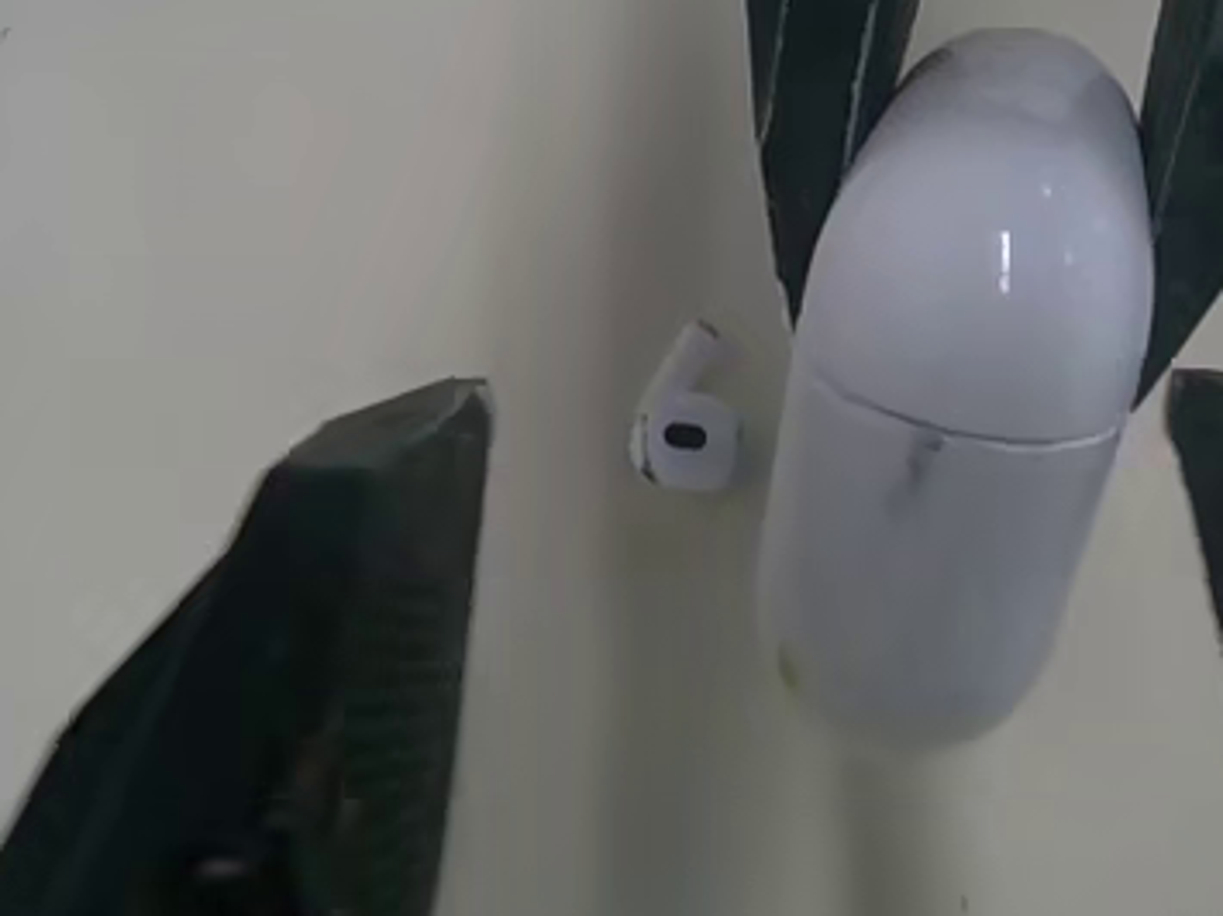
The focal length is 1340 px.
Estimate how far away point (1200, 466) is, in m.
0.081
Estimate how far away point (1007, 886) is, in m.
0.169
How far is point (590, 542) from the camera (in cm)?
20.1
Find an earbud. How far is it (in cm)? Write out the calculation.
Location: (680, 432)
Edge pixels: (685, 328), (685, 490)
Apparent size = 490 - 328 = 162 px
True size ≈ 2.6 cm
Depth = focal length * true size / apparent size = 1340 * 2.6 / 162 = 21.5 cm
